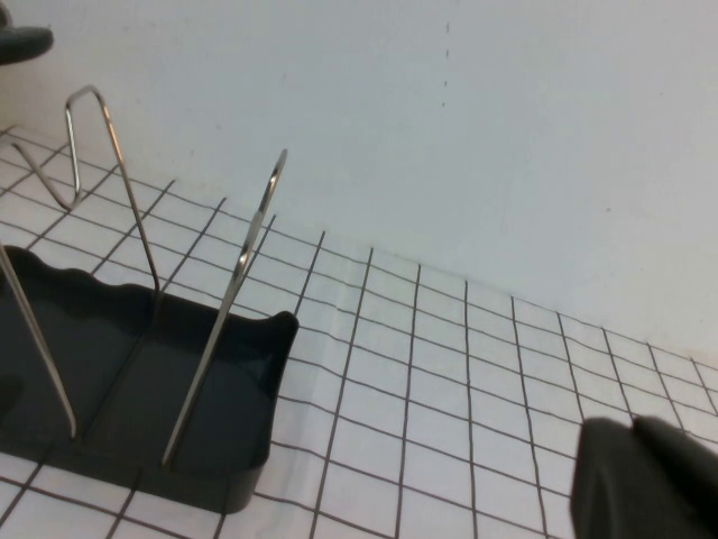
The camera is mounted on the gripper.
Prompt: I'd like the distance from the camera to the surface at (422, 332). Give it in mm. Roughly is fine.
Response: about 566 millimetres

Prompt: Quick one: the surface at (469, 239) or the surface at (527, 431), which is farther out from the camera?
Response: the surface at (469, 239)

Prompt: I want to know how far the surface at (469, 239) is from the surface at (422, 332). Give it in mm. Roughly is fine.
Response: about 121 millimetres

